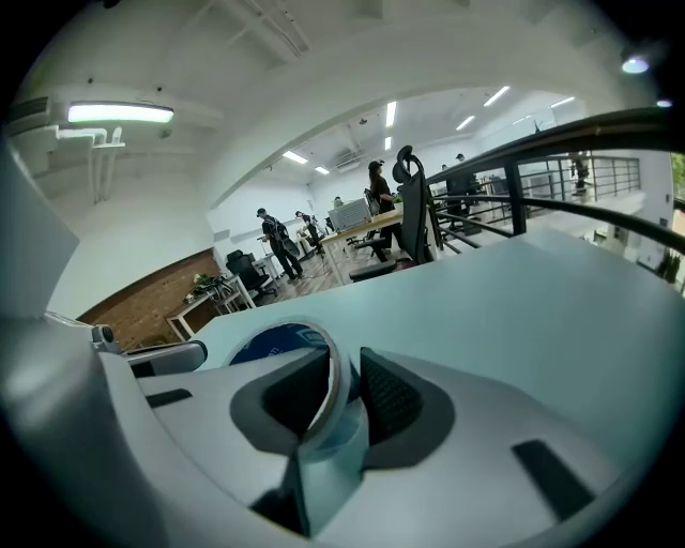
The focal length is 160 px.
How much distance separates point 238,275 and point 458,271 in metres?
2.93

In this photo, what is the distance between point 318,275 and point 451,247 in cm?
247.5

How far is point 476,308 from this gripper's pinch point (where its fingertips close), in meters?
0.20

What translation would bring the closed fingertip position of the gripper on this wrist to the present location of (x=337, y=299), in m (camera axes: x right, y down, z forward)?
(-0.005, 0.011, 0.258)

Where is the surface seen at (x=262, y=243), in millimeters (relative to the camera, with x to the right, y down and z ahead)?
(-2084, -717, 3924)

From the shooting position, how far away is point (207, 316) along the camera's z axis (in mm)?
2300

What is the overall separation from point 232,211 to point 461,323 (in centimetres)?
421.6

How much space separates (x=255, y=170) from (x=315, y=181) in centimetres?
403.4

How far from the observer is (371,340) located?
0.697ft

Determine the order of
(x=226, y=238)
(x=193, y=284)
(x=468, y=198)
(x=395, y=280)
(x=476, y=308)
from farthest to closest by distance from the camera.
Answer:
1. (x=226, y=238)
2. (x=193, y=284)
3. (x=468, y=198)
4. (x=395, y=280)
5. (x=476, y=308)

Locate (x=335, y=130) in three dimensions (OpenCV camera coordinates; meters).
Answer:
(-0.209, -3.988, 3.715)

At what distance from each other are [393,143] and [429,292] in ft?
19.86

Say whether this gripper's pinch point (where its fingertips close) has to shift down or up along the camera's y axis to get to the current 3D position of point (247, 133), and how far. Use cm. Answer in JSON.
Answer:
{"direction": "up", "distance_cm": 211.2}

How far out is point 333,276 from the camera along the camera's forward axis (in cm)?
290.8

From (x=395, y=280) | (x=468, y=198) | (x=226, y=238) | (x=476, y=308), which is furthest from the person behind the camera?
(x=226, y=238)

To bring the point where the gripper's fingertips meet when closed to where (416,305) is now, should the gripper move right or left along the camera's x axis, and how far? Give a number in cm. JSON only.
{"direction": "right", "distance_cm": 12.5}

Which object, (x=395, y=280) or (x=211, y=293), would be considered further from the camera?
(x=211, y=293)

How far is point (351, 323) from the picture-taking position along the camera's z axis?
0.872 feet

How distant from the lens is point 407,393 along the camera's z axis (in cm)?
5.8

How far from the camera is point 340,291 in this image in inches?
15.57

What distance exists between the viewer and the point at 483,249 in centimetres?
29.9

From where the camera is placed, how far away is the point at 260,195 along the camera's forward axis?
4128 mm

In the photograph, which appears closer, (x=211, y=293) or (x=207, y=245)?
(x=211, y=293)

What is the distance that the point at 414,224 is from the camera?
776mm

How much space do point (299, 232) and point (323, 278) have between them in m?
3.02

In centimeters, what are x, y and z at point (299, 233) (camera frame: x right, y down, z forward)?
(-151.0, -128.4, 539.6)

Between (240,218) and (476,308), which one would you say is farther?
(240,218)
